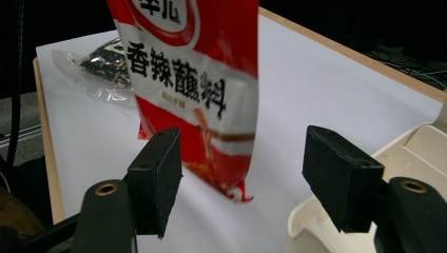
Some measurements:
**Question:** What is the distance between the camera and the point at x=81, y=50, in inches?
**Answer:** about 17.7 inches

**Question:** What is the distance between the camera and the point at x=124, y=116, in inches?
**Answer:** about 12.7 inches

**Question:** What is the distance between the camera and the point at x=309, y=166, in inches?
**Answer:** about 3.7 inches

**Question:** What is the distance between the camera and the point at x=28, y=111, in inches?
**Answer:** about 50.6 inches

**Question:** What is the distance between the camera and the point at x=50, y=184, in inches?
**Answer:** about 10.4 inches

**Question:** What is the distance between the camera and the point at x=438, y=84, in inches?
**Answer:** about 58.3 inches

